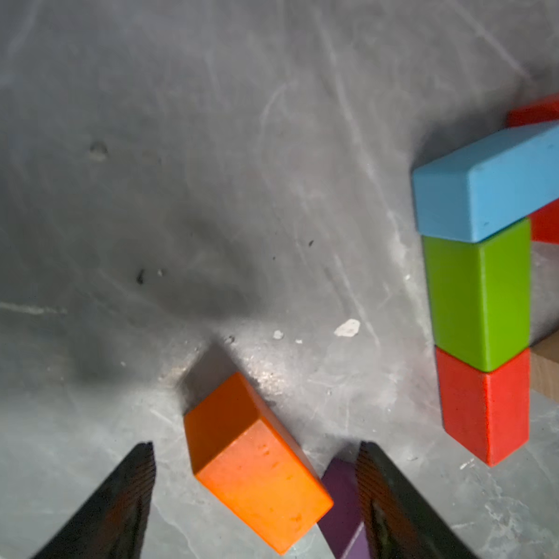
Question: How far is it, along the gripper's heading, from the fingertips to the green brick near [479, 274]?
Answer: 5 centimeters.

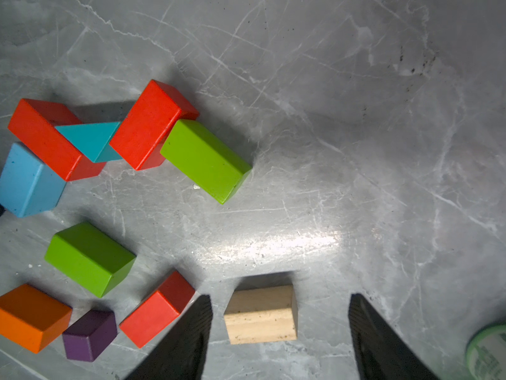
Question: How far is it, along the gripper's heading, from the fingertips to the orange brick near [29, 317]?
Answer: 7 centimeters.

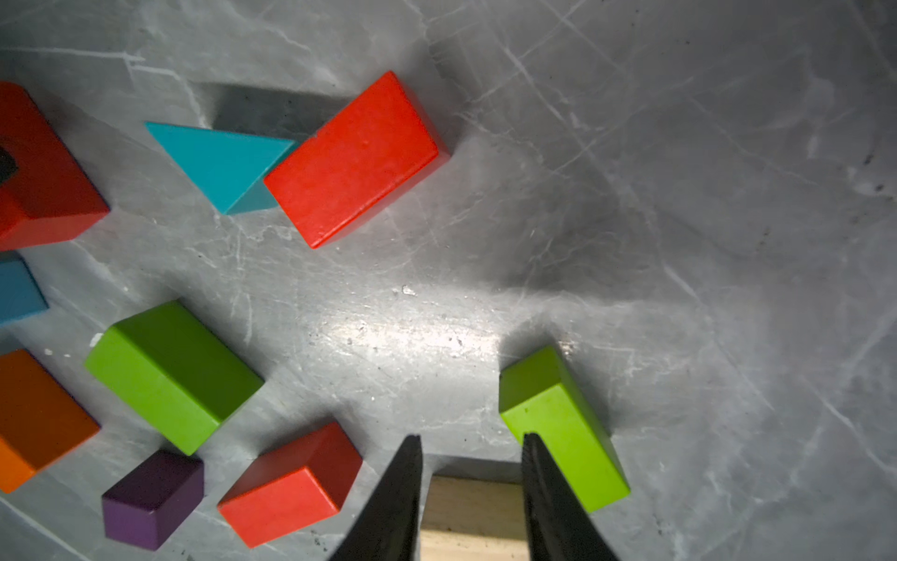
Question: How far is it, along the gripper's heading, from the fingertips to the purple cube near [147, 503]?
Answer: 3 centimeters.

